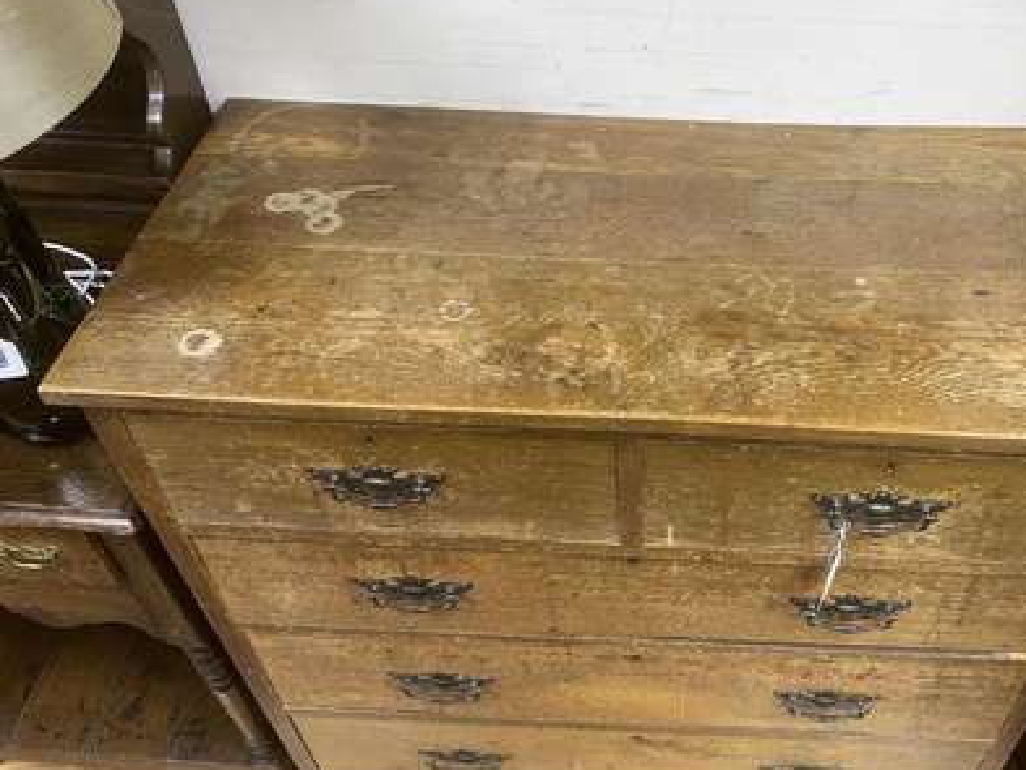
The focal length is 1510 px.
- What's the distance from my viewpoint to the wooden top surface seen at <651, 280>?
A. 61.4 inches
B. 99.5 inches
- A.
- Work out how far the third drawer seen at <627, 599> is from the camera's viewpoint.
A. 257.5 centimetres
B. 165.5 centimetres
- B.
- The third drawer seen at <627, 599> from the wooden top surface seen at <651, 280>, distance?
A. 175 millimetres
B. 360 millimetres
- B.
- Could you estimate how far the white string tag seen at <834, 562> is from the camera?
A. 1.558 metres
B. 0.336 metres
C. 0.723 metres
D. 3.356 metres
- A.
